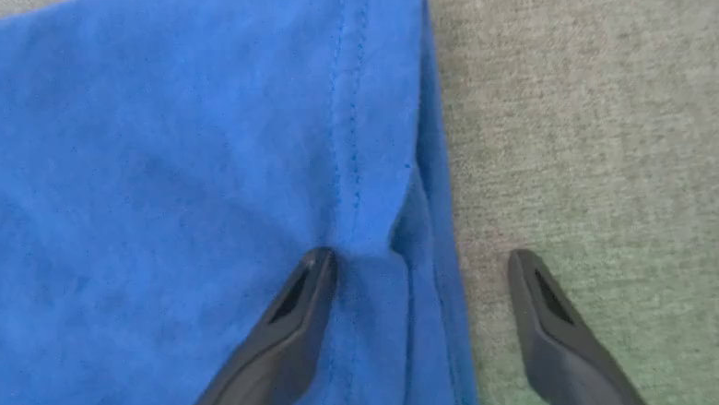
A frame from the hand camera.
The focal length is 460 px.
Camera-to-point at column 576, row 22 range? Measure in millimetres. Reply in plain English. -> Close to 103mm.
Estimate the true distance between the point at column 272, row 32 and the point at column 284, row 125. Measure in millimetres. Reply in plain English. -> About 21mm apart.
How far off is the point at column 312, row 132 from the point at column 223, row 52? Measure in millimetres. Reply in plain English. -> That's roughly 28mm.
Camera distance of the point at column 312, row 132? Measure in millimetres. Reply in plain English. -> 100mm from the camera.
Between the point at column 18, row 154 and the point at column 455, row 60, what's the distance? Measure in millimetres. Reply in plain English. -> It comes to 104mm.
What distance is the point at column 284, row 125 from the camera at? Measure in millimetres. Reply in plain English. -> 101mm or so.
